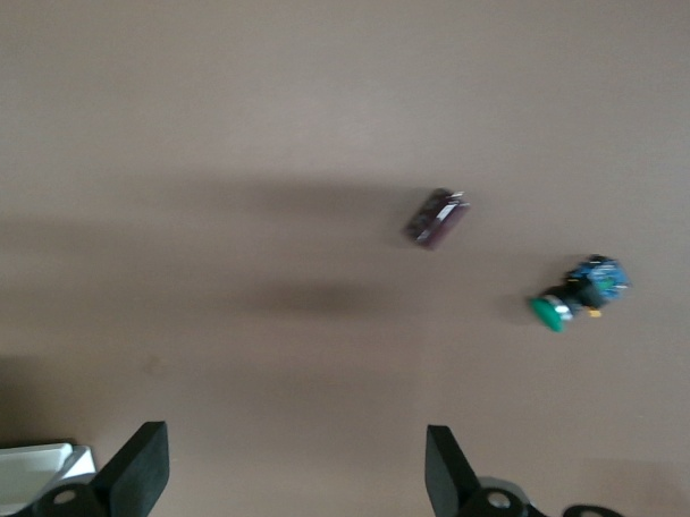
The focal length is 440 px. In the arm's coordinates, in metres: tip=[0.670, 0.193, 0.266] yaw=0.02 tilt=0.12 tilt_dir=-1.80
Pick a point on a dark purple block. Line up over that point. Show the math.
Dark purple block: at (444, 209)
Where the gripper would land: (323, 272)
Gap right in the picture ≈ 0.107 m
Gap up in the picture ≈ 0.062 m
Picture right, in the arm's axes = (cos(yaw), sin(yaw)) = (cos(0.02), sin(0.02)) = (1.000, 0.020)
Picture up, in the arm's axes = (-sin(yaw), cos(yaw)) = (-0.020, 1.000)
Move = gap right * picture right + gap up * picture up = 0.107 * (1.000, 0.020) + 0.062 * (-0.020, 1.000) = (0.106, 0.064) m
Goal = tip + move = (0.670, 0.193) + (0.106, 0.064) = (0.776, 0.257) m
Length of the move = sqrt(0.106^2 + 0.064^2) = 0.124 m
Lined up already (within 0.02 m)? 0.124 >= 0.02, so no
